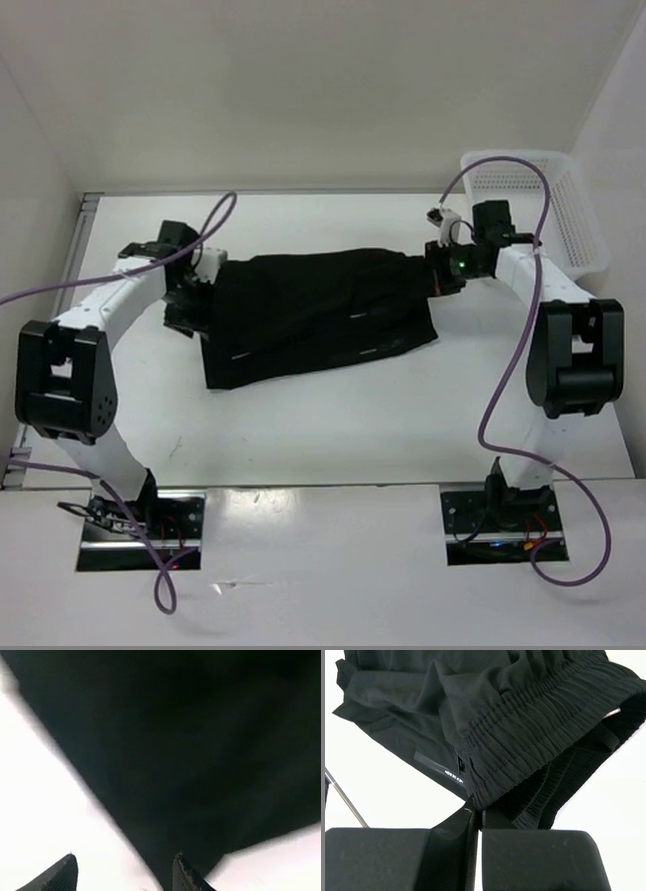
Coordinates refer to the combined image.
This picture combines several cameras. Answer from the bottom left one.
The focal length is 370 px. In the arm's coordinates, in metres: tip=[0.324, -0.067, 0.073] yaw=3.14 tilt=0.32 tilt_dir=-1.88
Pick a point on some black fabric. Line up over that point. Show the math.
Black fabric: at (231, 732)
Going straight down, the gripper lands at: (116, 789)
Gap right in the picture ≈ 0.057 m
Gap up in the picture ≈ 0.034 m
Picture right, in the arm's axes = (cos(yaw), sin(yaw)) = (cos(3.14), sin(3.14)) = (-1.000, 0.002)
Picture up, in the arm's axes = (-sin(yaw), cos(yaw)) = (-0.002, -1.000)
Move = gap right × picture right + gap up × picture up = 0.057 × (-1.000, 0.002) + 0.034 × (-0.002, -1.000) = (-0.057, -0.034) m
Goal = tip + move = (0.324, -0.067) + (-0.057, -0.034) = (0.267, -0.101) m
Length of the move = √((-0.057)² + (-0.034)²) = 0.066 m
Lined up to begin with (within 0.02 m)? 0.066 ≥ 0.02, so no
